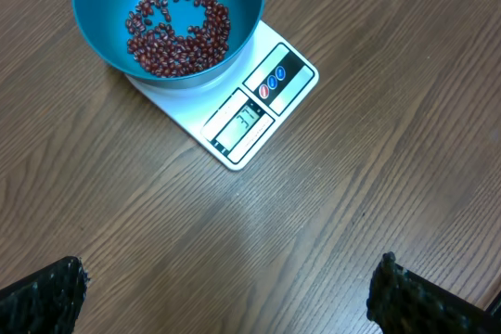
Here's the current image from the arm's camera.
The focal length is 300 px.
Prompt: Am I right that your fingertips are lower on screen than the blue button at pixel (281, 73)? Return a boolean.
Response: True

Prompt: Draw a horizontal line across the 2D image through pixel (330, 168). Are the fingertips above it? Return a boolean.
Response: False

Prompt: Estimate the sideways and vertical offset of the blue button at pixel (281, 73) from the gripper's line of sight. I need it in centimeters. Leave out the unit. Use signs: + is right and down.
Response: [5.6, -1.8]

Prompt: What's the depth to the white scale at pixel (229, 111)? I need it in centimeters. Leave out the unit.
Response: 33.1

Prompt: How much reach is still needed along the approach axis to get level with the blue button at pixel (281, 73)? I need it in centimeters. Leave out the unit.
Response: 28.1

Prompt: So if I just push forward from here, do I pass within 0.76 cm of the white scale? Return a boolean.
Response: False

